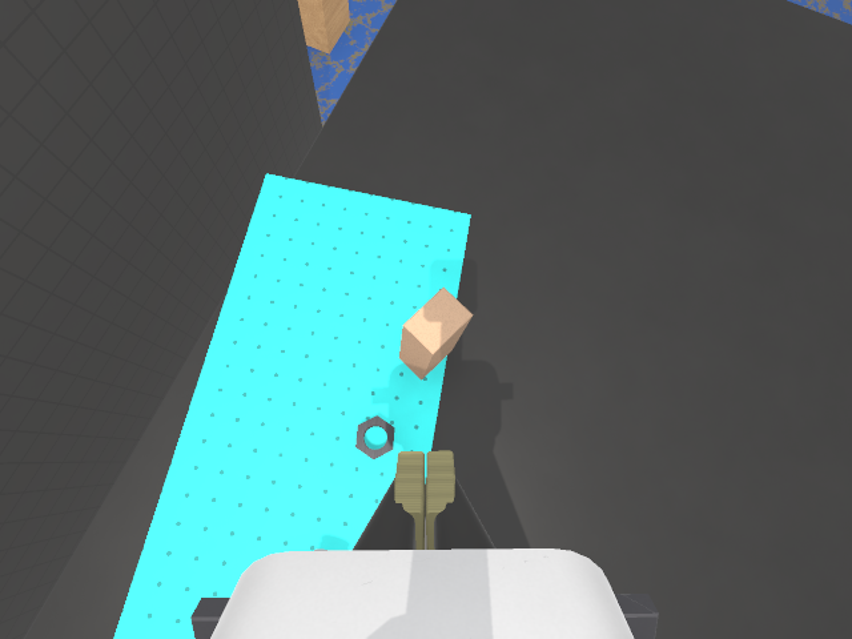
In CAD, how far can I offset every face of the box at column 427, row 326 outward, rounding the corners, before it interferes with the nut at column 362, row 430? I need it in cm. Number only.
5.0
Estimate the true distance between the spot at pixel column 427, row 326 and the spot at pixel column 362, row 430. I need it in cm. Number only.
12.7
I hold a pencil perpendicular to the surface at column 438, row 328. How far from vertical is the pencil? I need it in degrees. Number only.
0
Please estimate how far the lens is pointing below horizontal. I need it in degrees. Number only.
73
